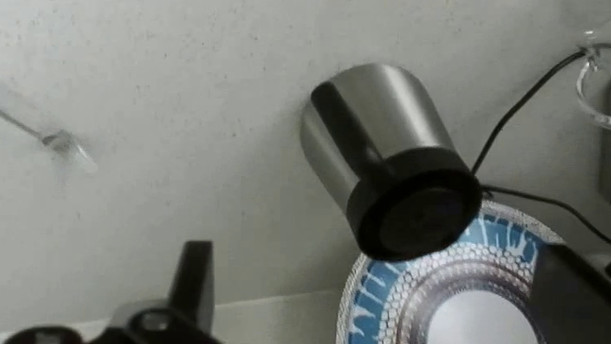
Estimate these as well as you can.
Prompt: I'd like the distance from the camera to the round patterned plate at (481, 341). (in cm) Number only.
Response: 83.3

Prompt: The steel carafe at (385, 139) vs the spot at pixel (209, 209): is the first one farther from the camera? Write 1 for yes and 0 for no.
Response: 0

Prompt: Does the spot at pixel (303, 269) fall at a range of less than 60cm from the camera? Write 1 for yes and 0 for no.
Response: 0

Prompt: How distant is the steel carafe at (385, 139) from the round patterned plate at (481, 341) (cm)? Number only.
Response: 39.8

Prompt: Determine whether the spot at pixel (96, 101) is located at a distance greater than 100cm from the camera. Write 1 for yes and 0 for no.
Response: 0

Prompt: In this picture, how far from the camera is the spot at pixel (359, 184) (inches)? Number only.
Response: 22.6

